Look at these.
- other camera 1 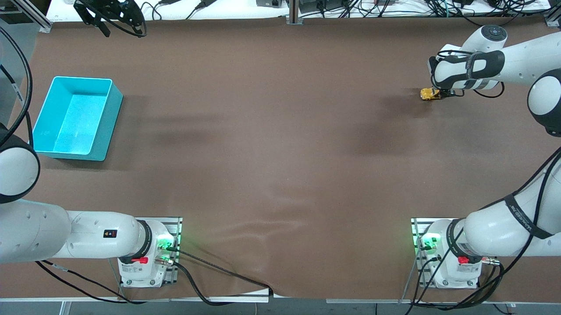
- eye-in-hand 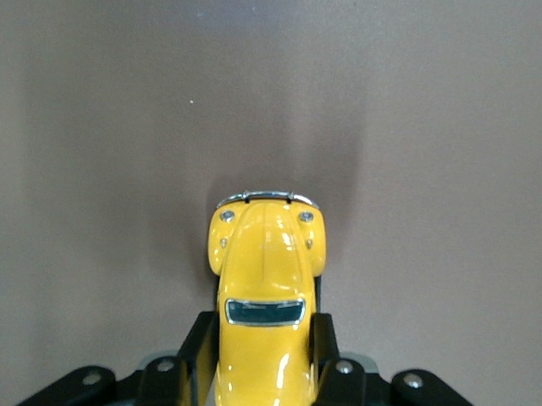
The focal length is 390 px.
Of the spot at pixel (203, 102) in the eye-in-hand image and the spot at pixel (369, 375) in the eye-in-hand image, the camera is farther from the spot at pixel (203, 102) in the eye-in-hand image.
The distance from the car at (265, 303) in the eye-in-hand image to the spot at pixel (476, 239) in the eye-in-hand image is 101 mm.
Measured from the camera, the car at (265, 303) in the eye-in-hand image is 144 mm away.
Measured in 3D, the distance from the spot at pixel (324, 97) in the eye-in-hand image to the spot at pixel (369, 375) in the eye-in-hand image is 105 mm.
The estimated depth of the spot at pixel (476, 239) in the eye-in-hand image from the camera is 173 mm.
